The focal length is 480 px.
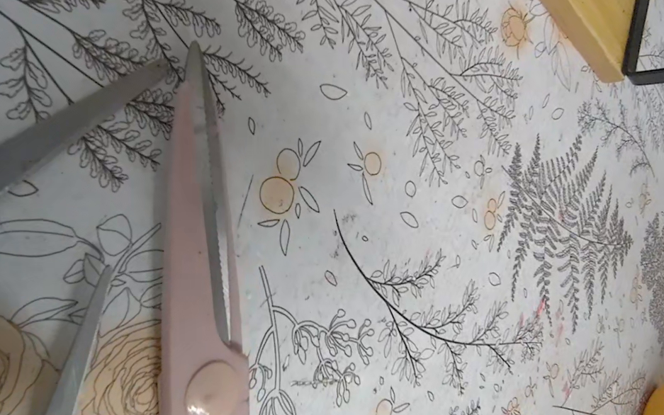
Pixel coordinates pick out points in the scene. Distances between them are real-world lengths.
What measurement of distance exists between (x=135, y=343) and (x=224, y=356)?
0.079 feet

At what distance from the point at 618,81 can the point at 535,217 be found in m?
0.100

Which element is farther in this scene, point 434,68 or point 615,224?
point 615,224

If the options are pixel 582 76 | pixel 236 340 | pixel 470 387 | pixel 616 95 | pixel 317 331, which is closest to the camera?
pixel 236 340

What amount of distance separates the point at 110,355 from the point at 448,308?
0.138 meters

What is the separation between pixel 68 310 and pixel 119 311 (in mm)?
12

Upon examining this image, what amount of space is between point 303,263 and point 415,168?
6.1cm

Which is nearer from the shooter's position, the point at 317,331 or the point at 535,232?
the point at 317,331

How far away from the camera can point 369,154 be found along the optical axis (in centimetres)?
17.3

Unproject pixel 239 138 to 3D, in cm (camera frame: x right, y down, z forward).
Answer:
(-2.7, -1.9, 14.0)

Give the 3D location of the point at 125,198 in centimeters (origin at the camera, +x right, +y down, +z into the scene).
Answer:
(-5.3, -0.2, 12.0)

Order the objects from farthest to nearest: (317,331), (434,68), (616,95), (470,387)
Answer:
(616,95), (470,387), (434,68), (317,331)

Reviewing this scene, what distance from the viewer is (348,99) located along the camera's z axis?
0.541 feet

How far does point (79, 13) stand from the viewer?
109mm

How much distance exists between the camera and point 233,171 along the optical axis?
0.139 metres

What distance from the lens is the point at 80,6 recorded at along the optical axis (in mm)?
110

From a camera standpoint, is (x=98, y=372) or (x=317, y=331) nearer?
(x=98, y=372)

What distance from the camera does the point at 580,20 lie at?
0.804 ft

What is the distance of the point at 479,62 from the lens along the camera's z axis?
0.211 m

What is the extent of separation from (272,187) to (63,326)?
67mm

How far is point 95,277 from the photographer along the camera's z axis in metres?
0.116

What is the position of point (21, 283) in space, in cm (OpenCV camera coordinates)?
(-7.2, 1.6, 10.6)

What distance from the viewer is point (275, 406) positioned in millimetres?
154
